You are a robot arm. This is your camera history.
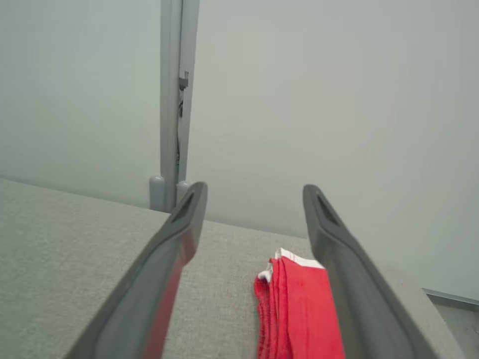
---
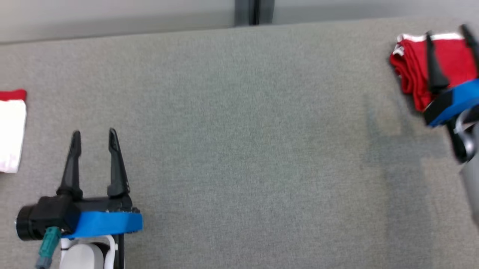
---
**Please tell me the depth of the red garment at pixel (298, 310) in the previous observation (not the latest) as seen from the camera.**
19 centimetres

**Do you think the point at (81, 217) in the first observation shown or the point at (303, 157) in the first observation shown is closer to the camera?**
the point at (81, 217) in the first observation shown

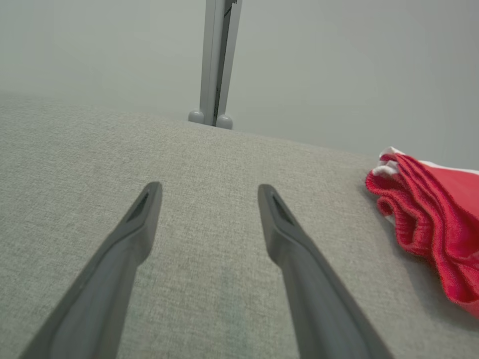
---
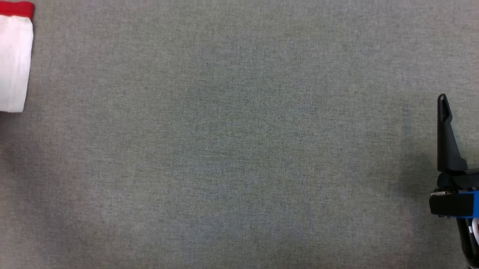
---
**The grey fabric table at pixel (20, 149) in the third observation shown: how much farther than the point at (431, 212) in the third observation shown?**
3 centimetres

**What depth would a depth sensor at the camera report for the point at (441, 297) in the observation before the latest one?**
17 centimetres

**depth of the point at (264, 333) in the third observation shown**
13 centimetres

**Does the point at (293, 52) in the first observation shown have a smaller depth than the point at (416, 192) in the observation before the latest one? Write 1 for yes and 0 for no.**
0

